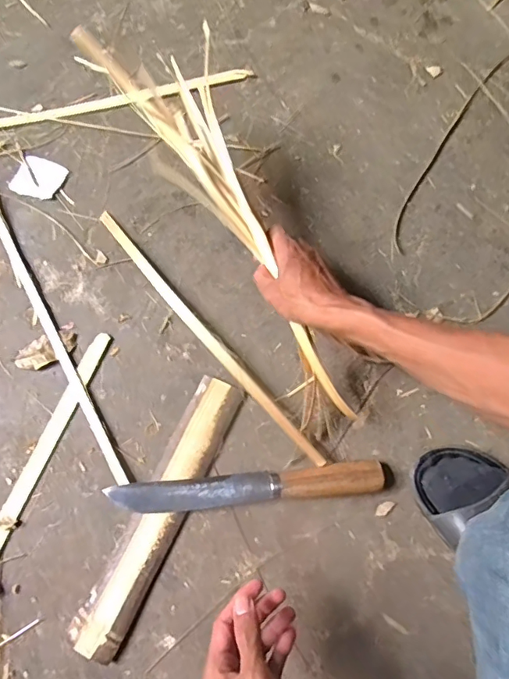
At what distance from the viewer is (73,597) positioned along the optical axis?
0.52m

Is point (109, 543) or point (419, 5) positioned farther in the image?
point (419, 5)

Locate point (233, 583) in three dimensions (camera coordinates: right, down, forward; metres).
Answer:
(-0.023, 0.266, 0.527)

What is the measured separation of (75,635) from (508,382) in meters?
0.48

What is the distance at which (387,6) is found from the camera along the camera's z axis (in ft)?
2.43

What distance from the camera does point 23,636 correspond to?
0.51 meters

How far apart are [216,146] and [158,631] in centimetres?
53.0

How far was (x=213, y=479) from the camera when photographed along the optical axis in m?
0.55

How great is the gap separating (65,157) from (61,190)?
0.05m

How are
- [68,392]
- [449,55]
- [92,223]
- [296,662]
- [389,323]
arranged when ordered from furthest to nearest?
1. [449,55]
2. [92,223]
3. [68,392]
4. [296,662]
5. [389,323]

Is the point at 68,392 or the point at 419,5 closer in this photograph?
the point at 68,392

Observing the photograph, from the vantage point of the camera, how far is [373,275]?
0.62 m

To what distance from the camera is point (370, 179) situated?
0.66 m

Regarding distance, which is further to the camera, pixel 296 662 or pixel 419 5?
pixel 419 5

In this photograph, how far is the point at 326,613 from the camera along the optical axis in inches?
20.38

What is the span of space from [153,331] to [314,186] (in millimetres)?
292

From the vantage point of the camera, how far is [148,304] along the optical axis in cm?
61.3

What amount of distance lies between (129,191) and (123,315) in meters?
0.18

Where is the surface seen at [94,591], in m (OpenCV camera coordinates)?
(-0.170, 0.269, 0.515)

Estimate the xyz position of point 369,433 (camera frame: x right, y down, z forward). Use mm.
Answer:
(136, 111, 571)

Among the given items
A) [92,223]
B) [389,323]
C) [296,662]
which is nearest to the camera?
[389,323]

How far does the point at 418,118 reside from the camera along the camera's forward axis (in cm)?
68.9

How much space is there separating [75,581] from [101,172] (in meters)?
0.51
